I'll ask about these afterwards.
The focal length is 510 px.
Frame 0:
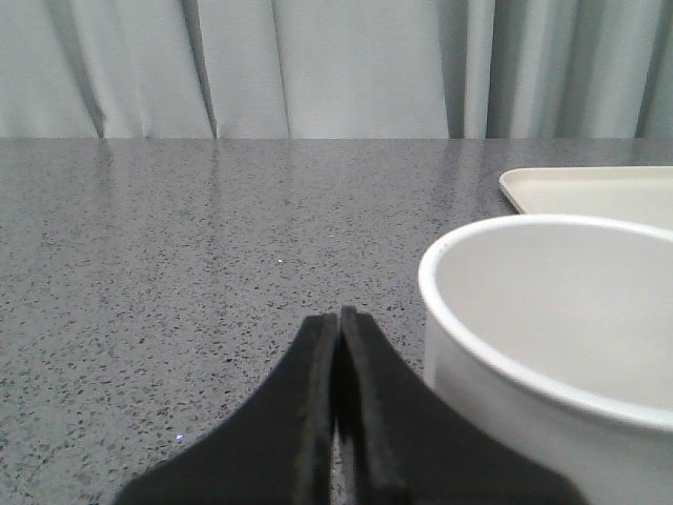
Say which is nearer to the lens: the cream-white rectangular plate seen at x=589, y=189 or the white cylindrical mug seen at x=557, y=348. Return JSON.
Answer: {"answer": "white cylindrical mug"}
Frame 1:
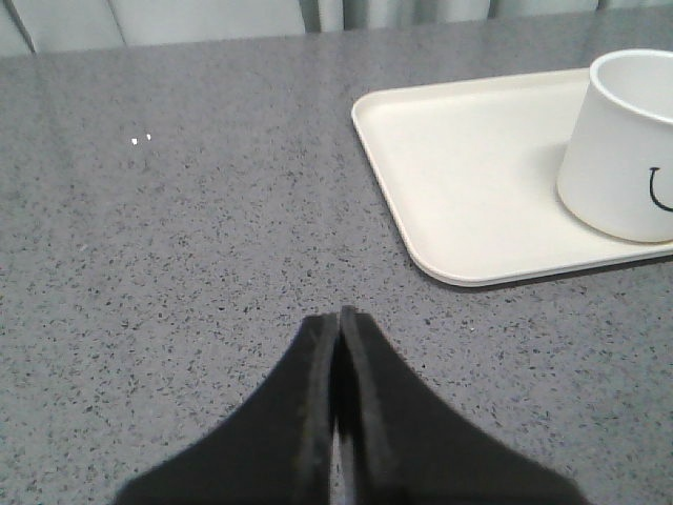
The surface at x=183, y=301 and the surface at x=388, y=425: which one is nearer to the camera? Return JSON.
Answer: {"answer": "surface at x=388, y=425"}
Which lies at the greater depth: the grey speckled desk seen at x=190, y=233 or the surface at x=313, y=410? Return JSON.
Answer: {"answer": "grey speckled desk seen at x=190, y=233"}
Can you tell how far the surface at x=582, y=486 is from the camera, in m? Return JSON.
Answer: {"answer_m": 0.220}
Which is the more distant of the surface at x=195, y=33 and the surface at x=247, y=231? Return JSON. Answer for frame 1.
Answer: {"answer": "surface at x=195, y=33"}
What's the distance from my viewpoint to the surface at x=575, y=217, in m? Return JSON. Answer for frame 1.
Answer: {"answer_m": 0.343}
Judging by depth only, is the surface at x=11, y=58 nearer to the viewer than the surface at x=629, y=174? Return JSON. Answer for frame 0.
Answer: {"answer": false}
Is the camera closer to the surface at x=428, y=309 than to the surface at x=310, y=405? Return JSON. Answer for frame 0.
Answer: {"answer": false}
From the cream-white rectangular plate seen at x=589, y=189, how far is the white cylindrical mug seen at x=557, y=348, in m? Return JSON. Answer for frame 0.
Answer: {"answer_m": 0.299}
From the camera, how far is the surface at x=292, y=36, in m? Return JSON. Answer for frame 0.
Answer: {"answer_m": 0.560}
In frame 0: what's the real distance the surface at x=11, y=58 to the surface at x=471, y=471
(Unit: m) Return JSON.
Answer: {"answer_m": 0.670}
